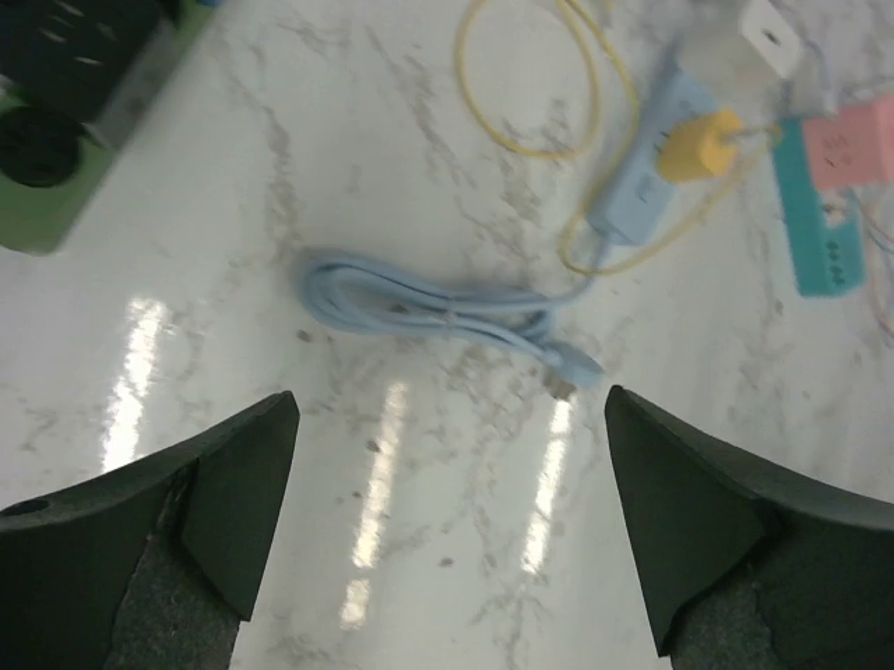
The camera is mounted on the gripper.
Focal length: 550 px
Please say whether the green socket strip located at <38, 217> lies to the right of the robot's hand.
No
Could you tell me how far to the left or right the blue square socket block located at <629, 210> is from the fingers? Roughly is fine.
127 mm to the right
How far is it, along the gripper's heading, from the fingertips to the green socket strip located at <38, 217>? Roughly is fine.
138 mm
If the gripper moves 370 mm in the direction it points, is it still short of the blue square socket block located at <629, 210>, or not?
No
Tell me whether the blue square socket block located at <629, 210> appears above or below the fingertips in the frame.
Above
